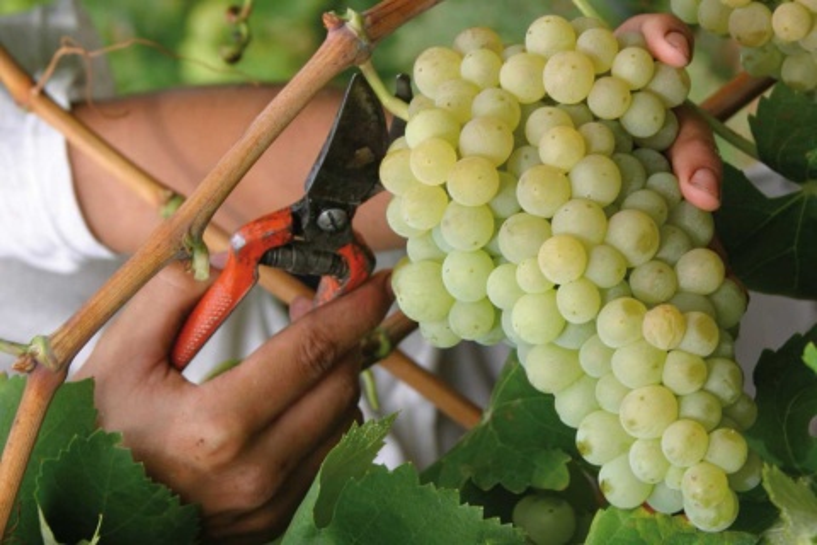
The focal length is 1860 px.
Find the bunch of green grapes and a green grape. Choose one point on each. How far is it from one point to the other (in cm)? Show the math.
Bunch of green grapes: at (579, 251), depth ≈ 62.5 cm
Green grape: at (421, 292), depth ≈ 66.8 cm
Difference in the image plane ≈ 5.5 cm
Depth difference = 66.8 - 62.5 = 4.3 cm
Distance = √(difference in the image plane² + depth difference²) = √(5.5² + 4.3²) = 7.0 cm
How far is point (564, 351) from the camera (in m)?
0.648
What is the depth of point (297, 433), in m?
0.782
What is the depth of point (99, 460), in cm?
69.5
